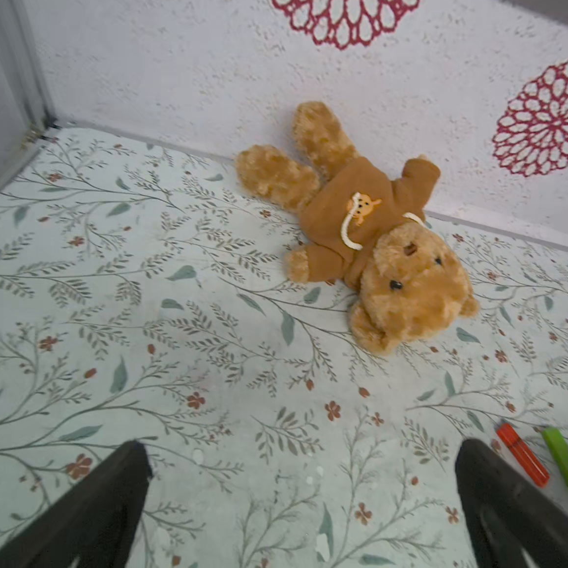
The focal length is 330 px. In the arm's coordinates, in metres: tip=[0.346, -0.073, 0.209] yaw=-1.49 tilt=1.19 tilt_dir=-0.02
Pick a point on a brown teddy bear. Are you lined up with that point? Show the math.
Brown teddy bear: pixel (374, 247)
Spot straight below the gripper: (247, 527)
Error right in the image ≈ 0.107 m
Error up in the image ≈ 0.236 m
Image right, in the arm's axes = (cos(yaw), sin(yaw)) = (cos(-1.49), sin(-1.49)) = (0.081, -0.997)
Image up, in the arm's axes = (-sin(yaw), cos(yaw)) = (0.997, 0.081)
Move = error right × image right + error up × image up = 0.107 × (0.081, -0.997) + 0.236 × (0.997, 0.081) = (0.244, -0.088) m
Goal = tip + move = (0.346, -0.073) + (0.244, -0.088) = (0.590, -0.161) m
Distance to move = √(0.244² + (-0.088)²) = 0.259 m
Lined up (within 0.02 m)? 0.259 ≥ 0.02, so no
